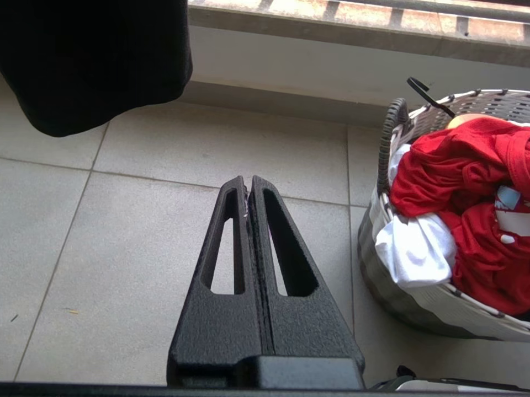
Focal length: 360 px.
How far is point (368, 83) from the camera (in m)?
0.807
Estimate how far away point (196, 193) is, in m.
0.822
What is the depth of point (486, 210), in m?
0.377
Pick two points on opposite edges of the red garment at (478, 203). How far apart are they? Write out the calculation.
Real span ≈ 21.3 cm
Edges: (478, 118), (478, 300)
Span in pixels = 300 - 118 = 182 px
